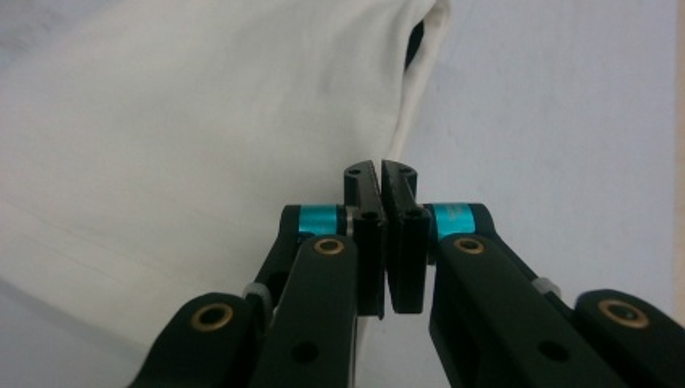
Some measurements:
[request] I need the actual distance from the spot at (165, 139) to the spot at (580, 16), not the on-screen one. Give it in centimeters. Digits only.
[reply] 27.6
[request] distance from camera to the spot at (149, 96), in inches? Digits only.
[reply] 7.0
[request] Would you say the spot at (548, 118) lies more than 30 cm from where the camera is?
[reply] No
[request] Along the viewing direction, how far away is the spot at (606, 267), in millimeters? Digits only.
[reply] 150
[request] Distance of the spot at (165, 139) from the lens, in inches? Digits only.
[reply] 6.5
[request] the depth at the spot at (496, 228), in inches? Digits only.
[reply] 6.2
